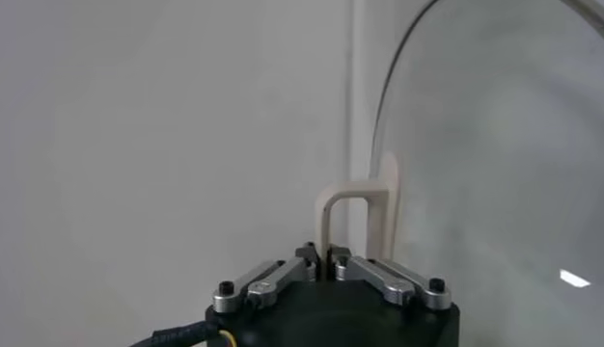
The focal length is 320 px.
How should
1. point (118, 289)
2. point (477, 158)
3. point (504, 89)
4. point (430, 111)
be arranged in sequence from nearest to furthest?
point (504, 89)
point (477, 158)
point (430, 111)
point (118, 289)

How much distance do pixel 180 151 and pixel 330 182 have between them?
26.2 centimetres

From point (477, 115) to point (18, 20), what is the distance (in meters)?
0.603

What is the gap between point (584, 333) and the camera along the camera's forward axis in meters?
0.141

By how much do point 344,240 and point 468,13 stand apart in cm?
46.1

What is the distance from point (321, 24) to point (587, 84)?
1.392 feet

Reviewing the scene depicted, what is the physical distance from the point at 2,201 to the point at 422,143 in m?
0.652

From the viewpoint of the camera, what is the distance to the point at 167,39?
0.481 meters

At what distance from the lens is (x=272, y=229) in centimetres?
58.6

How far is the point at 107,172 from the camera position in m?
0.528

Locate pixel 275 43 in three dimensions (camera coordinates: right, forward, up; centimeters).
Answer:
(-4.1, 49.9, 20.3)

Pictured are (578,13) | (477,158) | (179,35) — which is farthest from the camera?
(179,35)

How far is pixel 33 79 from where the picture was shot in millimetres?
478

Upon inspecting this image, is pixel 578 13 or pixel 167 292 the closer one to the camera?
pixel 578 13

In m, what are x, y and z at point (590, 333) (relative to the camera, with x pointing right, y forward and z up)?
(0.128, 0.138, -0.071)

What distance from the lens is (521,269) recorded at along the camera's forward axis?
0.172m

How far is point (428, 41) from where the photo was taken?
257mm

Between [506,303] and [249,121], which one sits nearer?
[506,303]

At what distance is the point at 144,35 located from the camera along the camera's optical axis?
0.476m

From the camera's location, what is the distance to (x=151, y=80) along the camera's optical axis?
1.623ft

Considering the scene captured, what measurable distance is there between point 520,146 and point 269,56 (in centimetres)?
41.1

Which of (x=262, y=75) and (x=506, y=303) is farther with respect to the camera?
(x=262, y=75)

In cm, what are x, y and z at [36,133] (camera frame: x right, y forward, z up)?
(-41.9, 49.9, 6.3)
